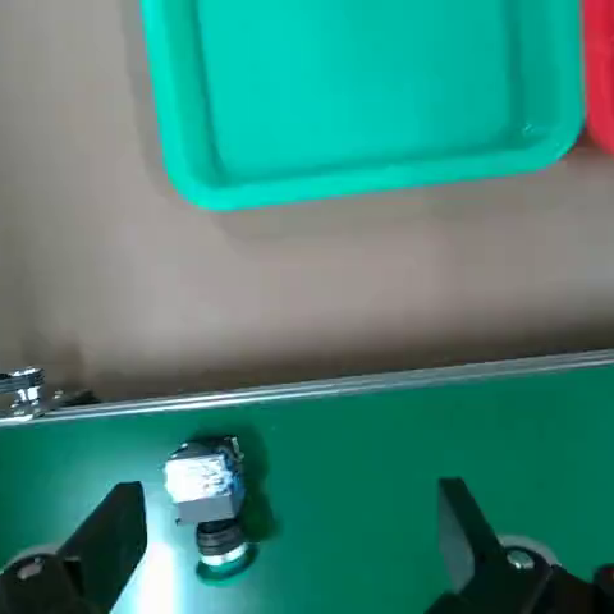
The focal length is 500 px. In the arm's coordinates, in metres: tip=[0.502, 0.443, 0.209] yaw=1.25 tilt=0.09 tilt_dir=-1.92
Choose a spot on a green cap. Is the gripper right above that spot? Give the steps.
Green cap: pixel (227, 568)
Going straight down, the gripper lands at: (336, 353)
Offset right in the image ≈ -0.061 m
Offset up in the image ≈ -0.115 m
Image right, in the arm's axes = (cos(yaw), sin(yaw)) = (cos(1.25), sin(1.25)) = (0.315, 0.949)
Image up, in the arm's axes = (-sin(yaw), cos(yaw)) = (-0.949, 0.315)
Move = offset right * image right + offset up * image up = -0.061 * (0.315, 0.949) + (-0.115) * (-0.949, 0.315) = (0.090, -0.094) m
Goal = tip + move = (0.502, 0.443) + (0.090, -0.094) = (0.592, 0.349) m
Length of the move = sqrt(0.090^2 + (-0.094)^2) = 0.130 m
Lined up (within 0.02 m)? 0.130 >= 0.02, so no
